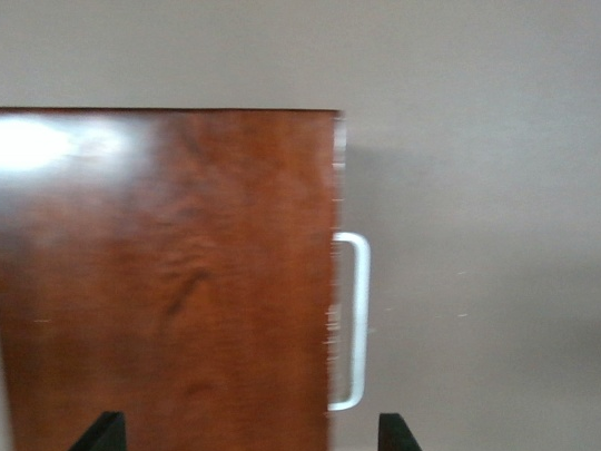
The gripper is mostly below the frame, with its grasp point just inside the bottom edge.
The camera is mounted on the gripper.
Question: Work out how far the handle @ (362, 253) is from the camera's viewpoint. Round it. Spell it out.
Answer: fifty-three centimetres

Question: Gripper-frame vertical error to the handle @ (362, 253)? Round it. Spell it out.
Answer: up five centimetres

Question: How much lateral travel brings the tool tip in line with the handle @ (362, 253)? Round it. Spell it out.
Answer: right eleven centimetres

